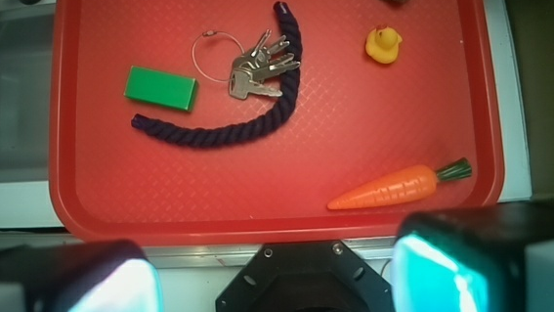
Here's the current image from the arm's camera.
<question>In a mirror-image copy of the picture, is the carrot farther left than the green block at [161, 89]?</question>
<answer>yes</answer>
<question>Pushing the carrot from its right side in the image, would it travel toward the middle or the edge of the photo?</question>
<answer>the middle</answer>
<question>For the yellow rubber duck to be deleted by the crop, which half of the frame should be trimmed off, left or right?</question>
<answer>right</answer>
<question>If objects in the photo were listed from top to bottom, which of the yellow rubber duck or the carrot would come earlier?</question>
<answer>the yellow rubber duck</answer>
<question>Counting sideways only, which of the green block at [161, 89] or the yellow rubber duck sits farther from the left side of the frame?</question>
<answer>the yellow rubber duck</answer>
